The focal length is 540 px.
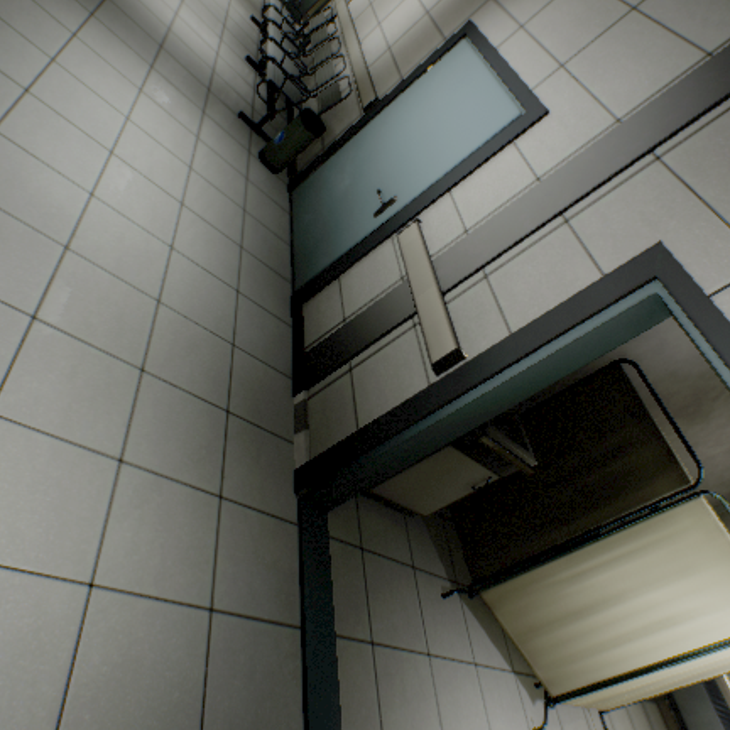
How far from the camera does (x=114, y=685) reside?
1.89 metres

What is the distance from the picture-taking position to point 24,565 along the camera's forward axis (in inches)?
73.4

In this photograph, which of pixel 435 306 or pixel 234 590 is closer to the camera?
pixel 234 590

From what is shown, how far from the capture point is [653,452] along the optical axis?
3212 mm

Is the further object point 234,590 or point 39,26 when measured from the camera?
point 39,26

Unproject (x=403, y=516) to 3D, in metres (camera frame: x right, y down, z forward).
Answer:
(0.27, 1.02, 3.75)

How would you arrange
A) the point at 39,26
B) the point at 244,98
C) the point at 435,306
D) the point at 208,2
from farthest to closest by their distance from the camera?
the point at 208,2 > the point at 244,98 > the point at 39,26 > the point at 435,306

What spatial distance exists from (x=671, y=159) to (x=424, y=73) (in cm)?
274

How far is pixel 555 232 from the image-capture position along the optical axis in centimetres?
263

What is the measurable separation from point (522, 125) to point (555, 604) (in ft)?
9.88

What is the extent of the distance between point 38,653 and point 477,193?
2.93 meters

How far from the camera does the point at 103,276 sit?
2.77 m

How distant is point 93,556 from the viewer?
80.5 inches

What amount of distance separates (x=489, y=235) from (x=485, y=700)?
2793 millimetres

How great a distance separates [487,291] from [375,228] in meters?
1.29

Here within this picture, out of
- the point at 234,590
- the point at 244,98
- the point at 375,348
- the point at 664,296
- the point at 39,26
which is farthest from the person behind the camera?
the point at 244,98

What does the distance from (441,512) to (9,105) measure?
374cm

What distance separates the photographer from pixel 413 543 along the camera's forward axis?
12.0 feet

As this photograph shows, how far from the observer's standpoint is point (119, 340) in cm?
264

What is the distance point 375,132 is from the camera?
14.8ft

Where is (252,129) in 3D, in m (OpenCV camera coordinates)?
(-1.10, -2.35, 5.29)

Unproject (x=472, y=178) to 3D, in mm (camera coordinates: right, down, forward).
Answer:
(684, -1187, 3309)
